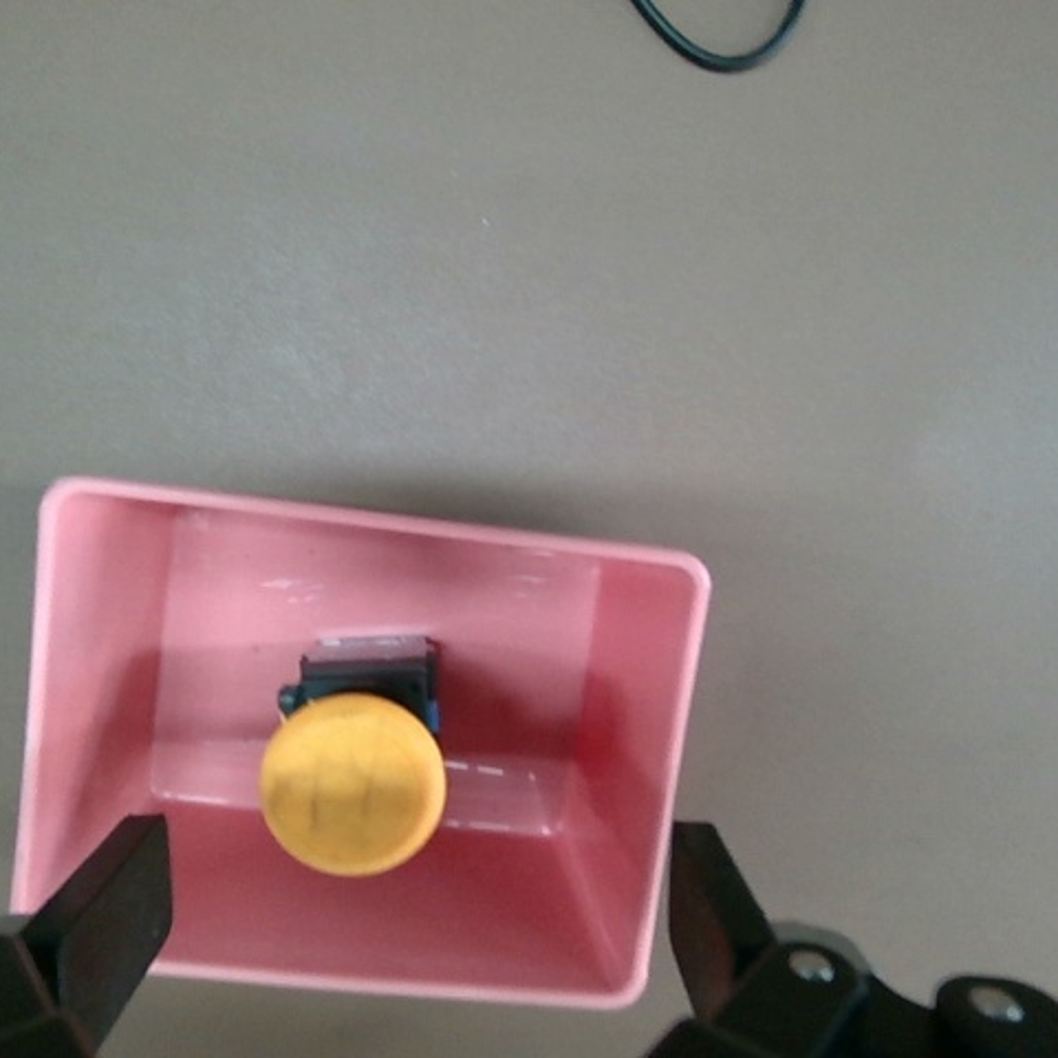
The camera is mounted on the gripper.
Prompt: If you swept your gaze across the photo from one side edge to the other, which edge, left or right, should you start from to reach the yellow button @ 353,770 as early as possible?
Response: Left

Prompt: With columns numbered from the left edge, is the column shift that would bring the pink bin @ 181,600 to the centre positive or negative?
Response: Positive

Prompt: If the robot shifts sideways to the camera's left, does it go toward or away from the yellow button @ 353,770?
Response: Toward

